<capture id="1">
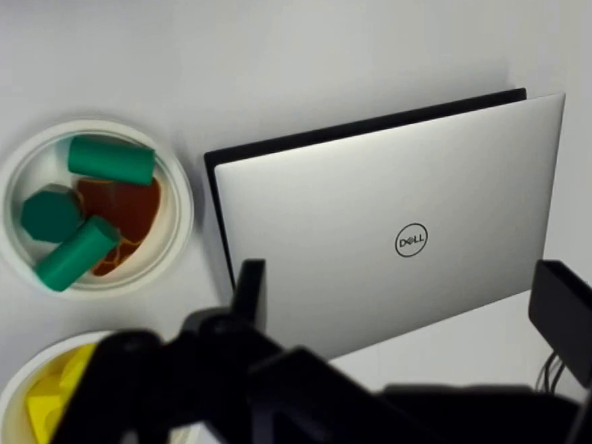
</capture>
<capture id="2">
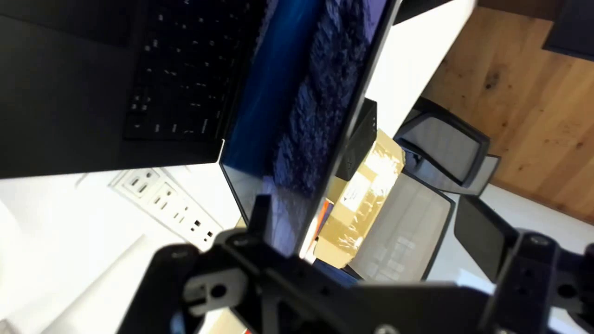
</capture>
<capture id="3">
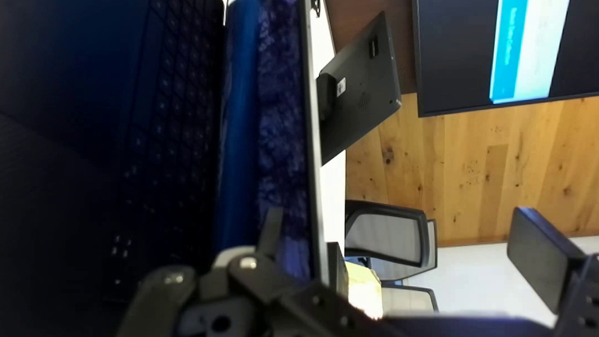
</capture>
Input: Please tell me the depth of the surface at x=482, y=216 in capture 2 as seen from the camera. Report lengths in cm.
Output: 13.5
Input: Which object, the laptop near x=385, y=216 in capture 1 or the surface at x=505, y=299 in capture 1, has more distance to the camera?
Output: surface at x=505, y=299 in capture 1
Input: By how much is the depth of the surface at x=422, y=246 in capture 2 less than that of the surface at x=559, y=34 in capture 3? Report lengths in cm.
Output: 16.3
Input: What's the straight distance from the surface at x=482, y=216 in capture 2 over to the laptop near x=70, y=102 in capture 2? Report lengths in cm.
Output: 25.0
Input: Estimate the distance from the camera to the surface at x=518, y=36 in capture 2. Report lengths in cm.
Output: 135.6
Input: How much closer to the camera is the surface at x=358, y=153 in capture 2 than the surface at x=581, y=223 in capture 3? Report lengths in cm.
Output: 130.3
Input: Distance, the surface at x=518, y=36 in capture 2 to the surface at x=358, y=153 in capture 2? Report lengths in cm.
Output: 119.2
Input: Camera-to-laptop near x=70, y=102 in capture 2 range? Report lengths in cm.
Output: 22.5
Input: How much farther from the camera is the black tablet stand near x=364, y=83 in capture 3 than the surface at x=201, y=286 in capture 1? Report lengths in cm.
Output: 19.4
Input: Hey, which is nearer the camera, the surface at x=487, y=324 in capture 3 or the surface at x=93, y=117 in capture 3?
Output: surface at x=487, y=324 in capture 3
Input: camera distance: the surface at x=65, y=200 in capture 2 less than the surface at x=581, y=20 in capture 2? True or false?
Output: True.
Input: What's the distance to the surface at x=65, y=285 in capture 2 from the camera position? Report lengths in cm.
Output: 30.0
